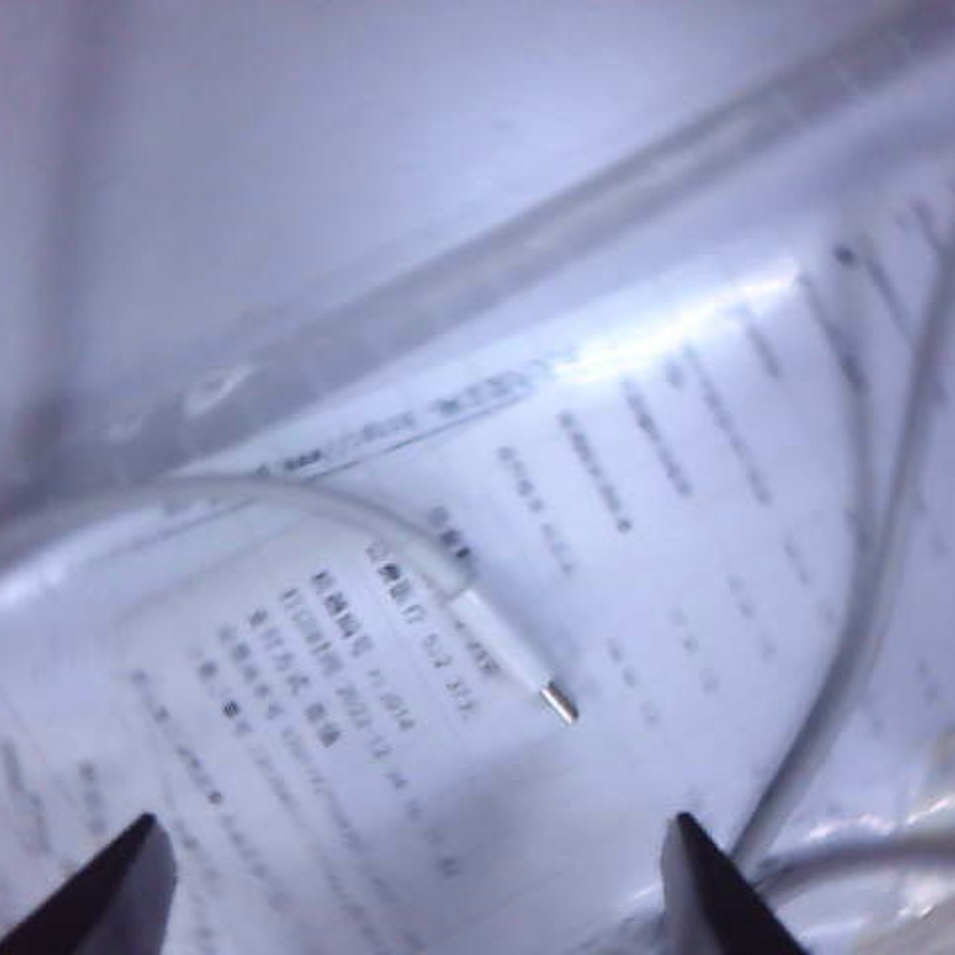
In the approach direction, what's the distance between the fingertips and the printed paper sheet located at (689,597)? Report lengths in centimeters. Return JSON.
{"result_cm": 5.0}
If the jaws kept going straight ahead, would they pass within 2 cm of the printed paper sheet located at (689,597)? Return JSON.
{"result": false}
